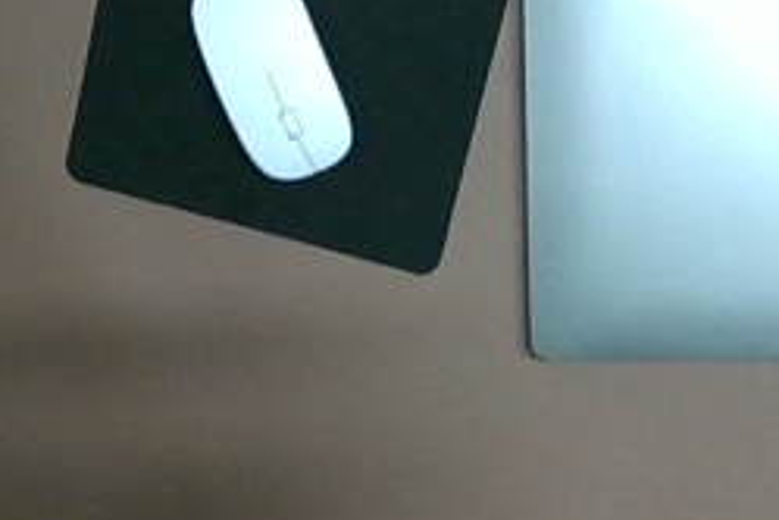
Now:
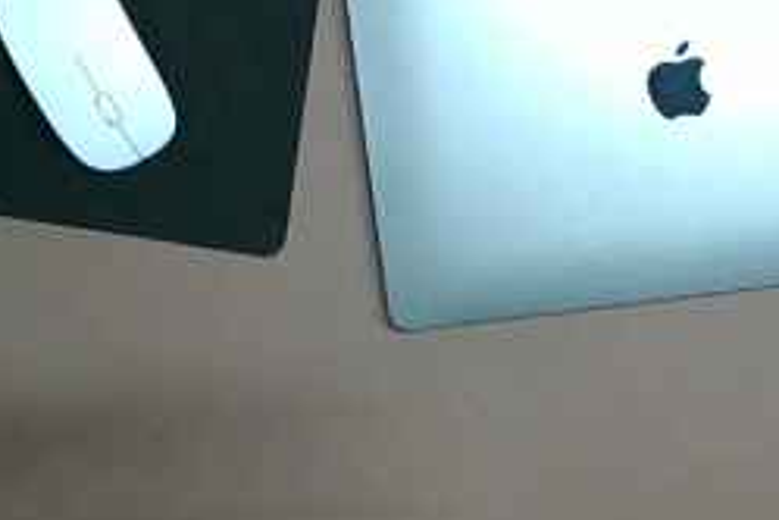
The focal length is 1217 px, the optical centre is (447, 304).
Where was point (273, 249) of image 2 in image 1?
[427, 268]
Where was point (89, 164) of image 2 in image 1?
[266, 171]
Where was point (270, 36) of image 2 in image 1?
[447, 68]
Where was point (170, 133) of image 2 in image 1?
[344, 150]
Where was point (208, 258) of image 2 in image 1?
[365, 270]
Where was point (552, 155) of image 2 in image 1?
[703, 209]
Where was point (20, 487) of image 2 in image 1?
[170, 459]
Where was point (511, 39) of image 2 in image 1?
[677, 94]
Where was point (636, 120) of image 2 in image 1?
out of view
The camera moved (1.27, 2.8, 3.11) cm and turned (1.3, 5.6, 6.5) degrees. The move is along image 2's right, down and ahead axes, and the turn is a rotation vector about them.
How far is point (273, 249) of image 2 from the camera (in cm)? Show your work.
Same point in image 1: (427, 268)
Lens distortion: small
With the camera's turn undone = (427, 268) rotated by (-1.3, -5.6, -6.5) degrees = (305, 305)
Shift in y = 305 - 249 = 56 px
Pixels from centre = 305 - 304 = 1 px
Depth = (focal length × move down - pixels from centre × move ahead) / shift = (1217 × 2.8 - 1 × 3.11) / 56 = (3407.6 - 3.11) / 56 = 3404.49 / 56 = 60.8 cm
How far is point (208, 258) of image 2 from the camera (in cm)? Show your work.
Same point in image 1: (365, 270)
Lens distortion: small
With the camera's turn undone = (365, 270) rotated by (-1.3, -5.6, -6.5) degrees = (243, 314)
Shift in y = 314 - 258 = 56 px
Pixels from centre = 314 - 304 = 10 px
Depth = (focal length × move down - pixels from centre × move ahead) / shift = (1217 × 2.8 - 10 × 3.11) / 56 = (3407.6 - 31.1) / 56 = 3376.5 / 56 = 60.3 cm
